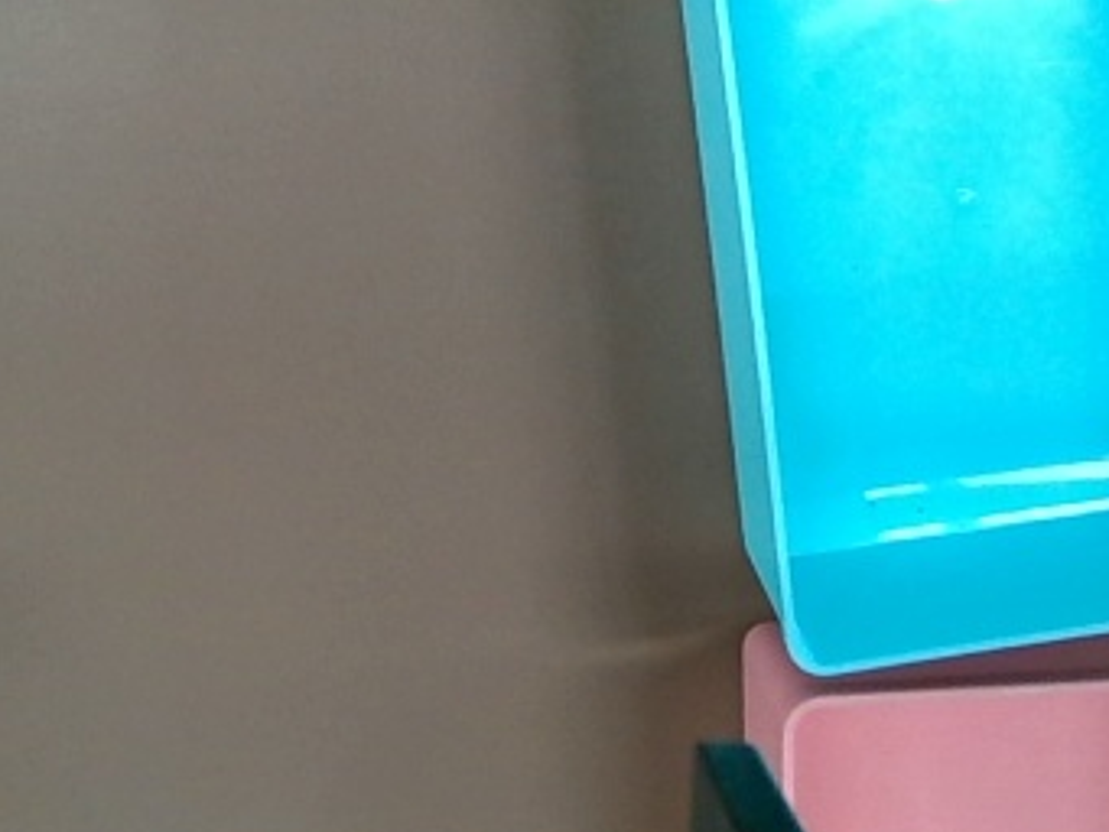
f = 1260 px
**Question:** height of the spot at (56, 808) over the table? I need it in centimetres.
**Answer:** 0.0cm

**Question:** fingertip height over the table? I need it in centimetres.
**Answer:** 39.0cm

